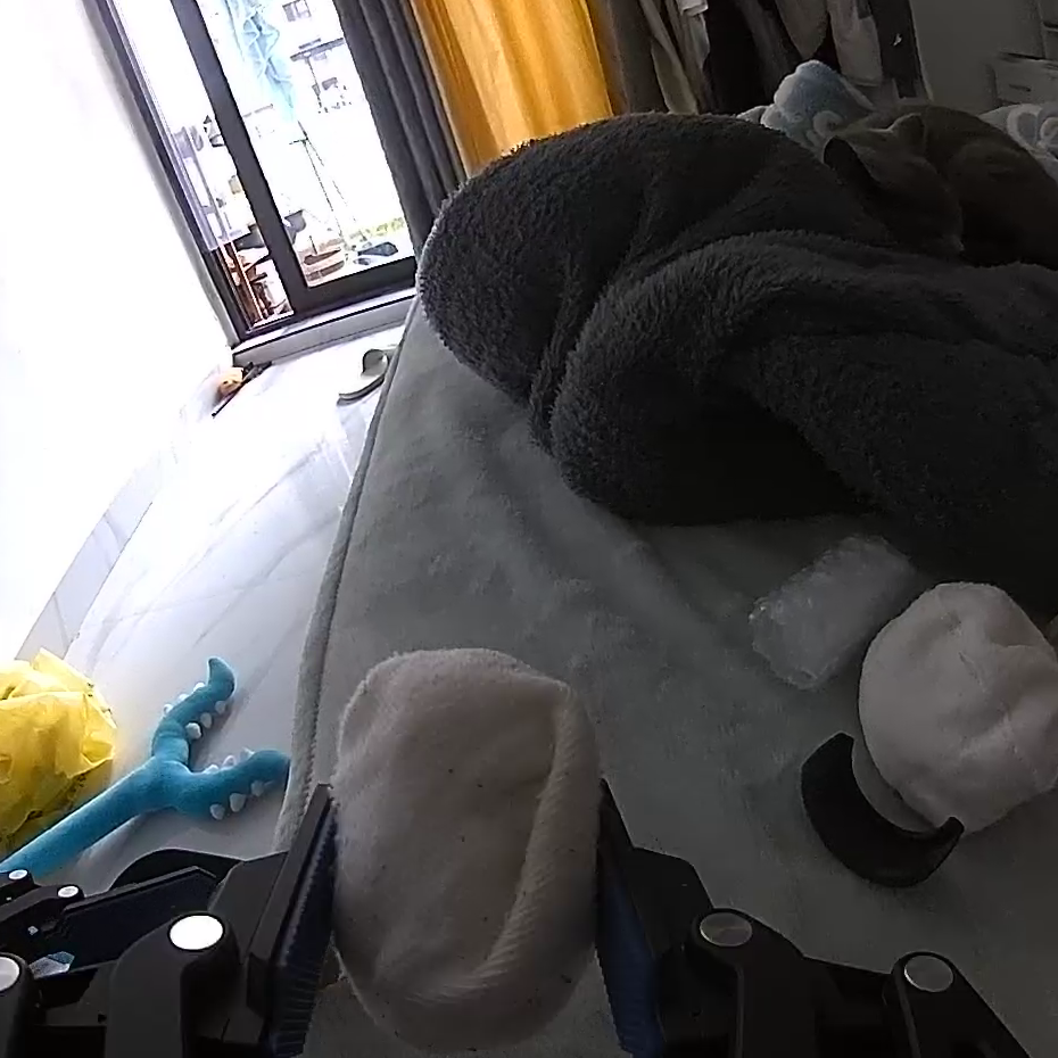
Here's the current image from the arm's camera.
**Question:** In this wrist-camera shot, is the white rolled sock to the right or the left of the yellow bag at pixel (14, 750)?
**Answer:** right

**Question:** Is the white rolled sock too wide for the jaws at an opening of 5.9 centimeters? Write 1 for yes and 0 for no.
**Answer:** 0

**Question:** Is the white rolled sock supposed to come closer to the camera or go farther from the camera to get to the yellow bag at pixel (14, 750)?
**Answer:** farther

